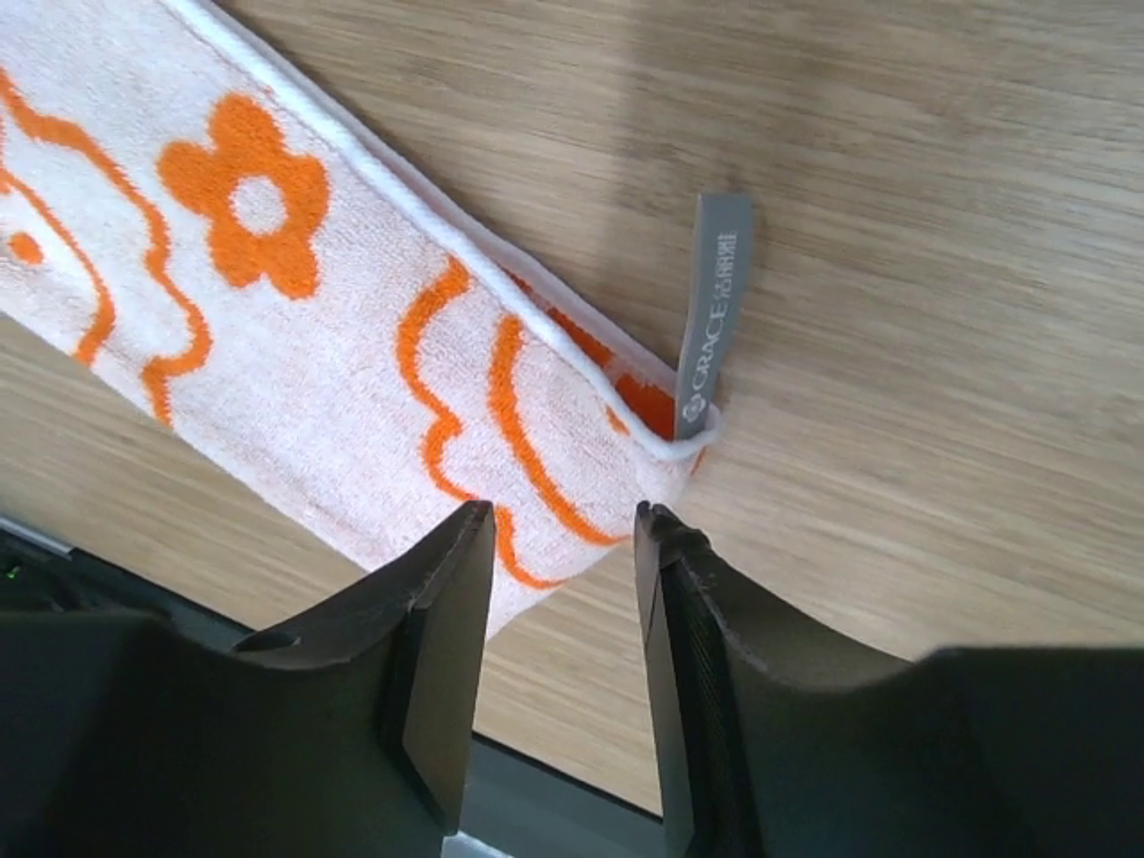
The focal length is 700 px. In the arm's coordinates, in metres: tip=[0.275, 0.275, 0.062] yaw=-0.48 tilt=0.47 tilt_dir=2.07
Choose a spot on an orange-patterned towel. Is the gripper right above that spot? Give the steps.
Orange-patterned towel: pixel (217, 240)
Going straight down, the gripper lands at: (615, 428)
Gap right in the picture ≈ -0.117 m
Gap up in the picture ≈ 0.032 m
Picture right, in the arm's axes = (cos(yaw), sin(yaw)) = (cos(-0.48), sin(-0.48)) = (0.887, -0.462)
Picture up, in the arm's axes = (-sin(yaw), cos(yaw)) = (0.462, 0.887)
Move = gap right × picture right + gap up × picture up = -0.117 × (0.887, -0.462) + 0.032 × (0.462, 0.887) = (-0.089, 0.082) m
Goal = tip + move = (0.275, 0.275) + (-0.089, 0.082) = (0.186, 0.357) m
Length of the move = √((-0.089)² + 0.082²) = 0.121 m
Lined up (within 0.02 m)? 0.121 ≥ 0.02, so no
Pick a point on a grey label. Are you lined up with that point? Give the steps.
Grey label: pixel (724, 222)
Going straight down, the gripper lands at: (615, 428)
Gap right in the picture ≈ 0.018 m
Gap up in the picture ≈ 0.052 m
Picture right, in the arm's axes = (cos(yaw), sin(yaw)) = (cos(-0.48), sin(-0.48)) = (0.887, -0.462)
Picture up, in the arm's axes = (-sin(yaw), cos(yaw)) = (0.462, 0.887)
Move = gap right × picture right + gap up × picture up = 0.018 × (0.887, -0.462) + 0.052 × (0.462, 0.887) = (0.040, 0.038) m
Goal = tip + move = (0.275, 0.275) + (0.040, 0.038) = (0.315, 0.313) m
Length of the move = √(0.040² + 0.038²) = 0.055 m
Lined up (within 0.02 m)? 0.055 ≥ 0.02, so no
